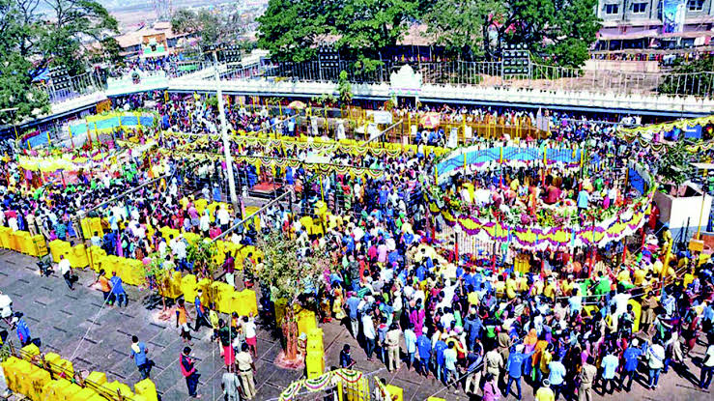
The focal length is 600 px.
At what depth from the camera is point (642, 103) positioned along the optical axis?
1265 inches

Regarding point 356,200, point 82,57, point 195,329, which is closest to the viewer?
point 195,329

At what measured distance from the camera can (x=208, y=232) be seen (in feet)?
70.9

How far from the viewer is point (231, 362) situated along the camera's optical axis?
560 inches

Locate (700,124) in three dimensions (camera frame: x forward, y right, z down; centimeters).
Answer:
(2812, 1624, -360)

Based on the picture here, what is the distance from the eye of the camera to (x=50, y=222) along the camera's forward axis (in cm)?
2314

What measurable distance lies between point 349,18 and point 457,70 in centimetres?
938

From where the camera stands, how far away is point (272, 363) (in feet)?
49.3

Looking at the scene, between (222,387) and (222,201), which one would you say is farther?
(222,201)

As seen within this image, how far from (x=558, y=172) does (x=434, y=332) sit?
38.4 feet

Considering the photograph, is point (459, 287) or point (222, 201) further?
point (222, 201)

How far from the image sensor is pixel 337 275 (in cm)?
1722

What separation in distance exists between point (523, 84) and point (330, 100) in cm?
1494

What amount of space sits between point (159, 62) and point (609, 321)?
60.5m

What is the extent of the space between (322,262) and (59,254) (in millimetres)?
9629

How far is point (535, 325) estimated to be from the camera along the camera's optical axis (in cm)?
1381

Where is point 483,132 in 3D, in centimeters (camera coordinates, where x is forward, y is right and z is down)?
(3253, 691, -369)

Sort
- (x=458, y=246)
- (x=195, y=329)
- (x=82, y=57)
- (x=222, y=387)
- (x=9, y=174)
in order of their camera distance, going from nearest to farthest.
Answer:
1. (x=222, y=387)
2. (x=195, y=329)
3. (x=458, y=246)
4. (x=9, y=174)
5. (x=82, y=57)

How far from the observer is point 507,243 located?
18.4m

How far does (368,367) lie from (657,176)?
14.0m

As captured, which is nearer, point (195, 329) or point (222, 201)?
point (195, 329)

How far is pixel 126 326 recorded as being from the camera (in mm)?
17234

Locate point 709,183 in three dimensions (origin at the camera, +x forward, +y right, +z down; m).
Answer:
(20.86, 12.35, -0.61)
